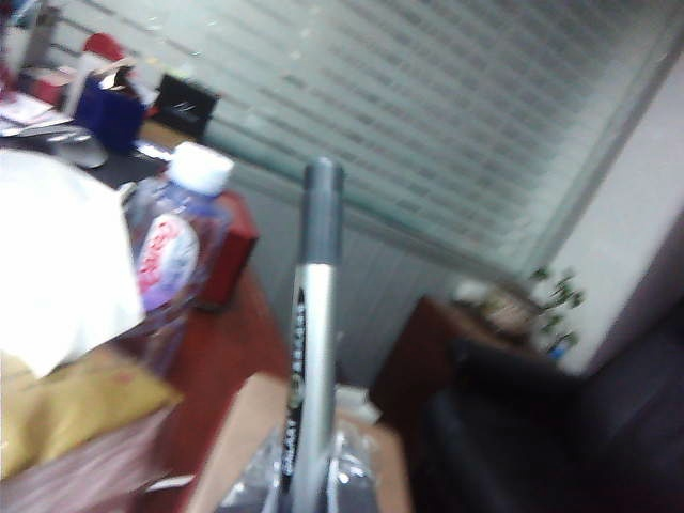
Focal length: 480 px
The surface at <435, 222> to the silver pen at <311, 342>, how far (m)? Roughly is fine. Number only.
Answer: 1.4
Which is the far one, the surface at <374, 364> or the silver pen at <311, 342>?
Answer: surface at <374, 364>
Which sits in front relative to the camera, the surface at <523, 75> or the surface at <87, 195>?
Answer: surface at <87, 195>
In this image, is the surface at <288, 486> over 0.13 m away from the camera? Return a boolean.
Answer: false
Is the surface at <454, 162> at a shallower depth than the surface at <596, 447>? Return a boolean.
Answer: false
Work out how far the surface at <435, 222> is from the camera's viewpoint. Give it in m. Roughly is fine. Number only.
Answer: 1.5
